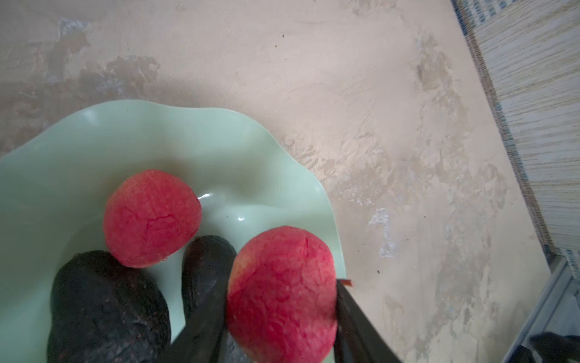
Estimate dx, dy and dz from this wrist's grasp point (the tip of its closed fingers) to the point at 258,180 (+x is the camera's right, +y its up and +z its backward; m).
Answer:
(-0.017, 0.048, -0.069)

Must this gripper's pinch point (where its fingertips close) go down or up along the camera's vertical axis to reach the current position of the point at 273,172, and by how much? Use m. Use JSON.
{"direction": "up", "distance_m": 0.054}

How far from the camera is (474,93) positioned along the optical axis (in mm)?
344

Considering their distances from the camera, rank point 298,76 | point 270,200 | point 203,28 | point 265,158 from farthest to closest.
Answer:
point 298,76, point 203,28, point 270,200, point 265,158

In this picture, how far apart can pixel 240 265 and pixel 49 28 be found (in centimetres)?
22.8

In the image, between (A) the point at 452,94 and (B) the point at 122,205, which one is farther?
(A) the point at 452,94

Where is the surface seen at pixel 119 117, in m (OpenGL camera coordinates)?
(-0.092, 0.031, -0.117)

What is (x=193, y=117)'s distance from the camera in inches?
5.07

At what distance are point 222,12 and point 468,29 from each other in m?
0.470

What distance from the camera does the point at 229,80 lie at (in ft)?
0.663

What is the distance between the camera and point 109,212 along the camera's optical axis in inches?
4.70

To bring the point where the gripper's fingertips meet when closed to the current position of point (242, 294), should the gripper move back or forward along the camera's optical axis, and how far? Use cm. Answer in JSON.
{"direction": "back", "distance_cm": 1.7}

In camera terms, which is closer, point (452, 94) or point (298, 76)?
point (298, 76)

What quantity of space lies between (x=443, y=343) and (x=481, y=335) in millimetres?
80

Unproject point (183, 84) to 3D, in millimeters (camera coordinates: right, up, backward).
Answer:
(-88, 78, -187)

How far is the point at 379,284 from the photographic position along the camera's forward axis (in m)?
0.241

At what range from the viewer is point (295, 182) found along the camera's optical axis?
155mm

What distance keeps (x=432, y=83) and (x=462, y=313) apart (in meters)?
0.313

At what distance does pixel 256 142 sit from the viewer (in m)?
0.146

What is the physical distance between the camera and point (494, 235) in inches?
12.76

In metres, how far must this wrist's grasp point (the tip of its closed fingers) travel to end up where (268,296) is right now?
0.023

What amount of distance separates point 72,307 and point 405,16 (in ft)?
1.509

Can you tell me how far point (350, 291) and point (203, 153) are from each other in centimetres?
20.7

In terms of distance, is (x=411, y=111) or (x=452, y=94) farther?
(x=452, y=94)

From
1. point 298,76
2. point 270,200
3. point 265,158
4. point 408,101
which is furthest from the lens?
point 408,101

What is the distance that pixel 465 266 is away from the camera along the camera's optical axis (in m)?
0.295

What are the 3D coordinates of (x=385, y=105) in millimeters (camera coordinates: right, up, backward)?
(142, 88, -272)
